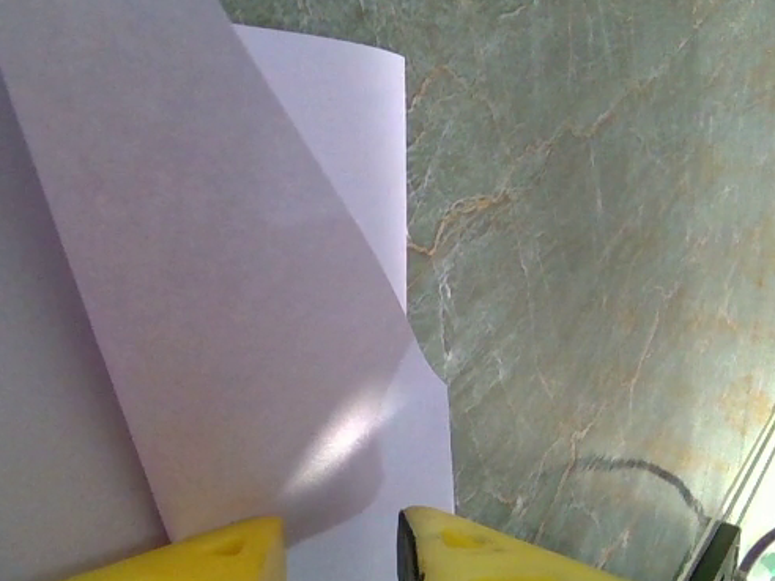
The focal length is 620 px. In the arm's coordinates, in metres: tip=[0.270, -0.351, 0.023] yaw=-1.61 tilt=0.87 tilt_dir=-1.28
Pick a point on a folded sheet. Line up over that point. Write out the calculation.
Folded sheet: at (196, 296)
Where the gripper would land: (308, 528)
Offset right in the picture: about -0.018 m
Offset up in the picture: about 0.040 m
Picture right, in the arm's axes = (cos(yaw), sin(yaw)) = (cos(-1.61), sin(-1.61)) = (-0.039, -0.999)
Picture up, in the arm's axes = (-sin(yaw), cos(yaw)) = (0.999, -0.039)
Move = offset right * picture right + offset up * picture up = -0.018 * (-0.039, -0.999) + 0.040 * (0.999, -0.039) = (0.041, 0.016) m
New position = tip + move = (0.270, -0.351) + (0.041, 0.016) = (0.311, -0.335) m
Distance to move = sqrt(0.041^2 + 0.016^2) = 0.044 m
Lined up before moving (within 0.02 m)? 0.044 >= 0.02, so no
